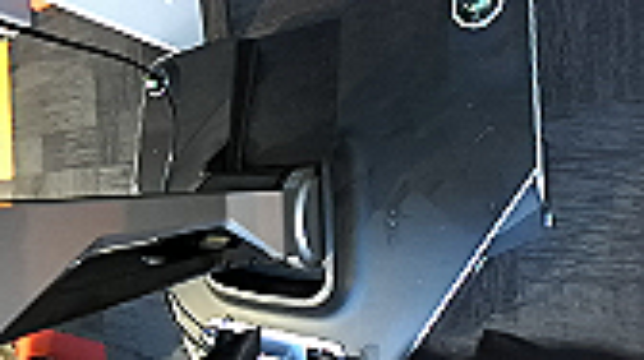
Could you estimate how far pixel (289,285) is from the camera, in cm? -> 48.0 cm
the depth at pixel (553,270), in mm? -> 597 mm
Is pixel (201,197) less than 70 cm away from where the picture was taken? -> yes
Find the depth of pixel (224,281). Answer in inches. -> 19.7 in
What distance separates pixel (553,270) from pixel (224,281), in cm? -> 57.4 cm
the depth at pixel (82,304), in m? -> 0.208 m
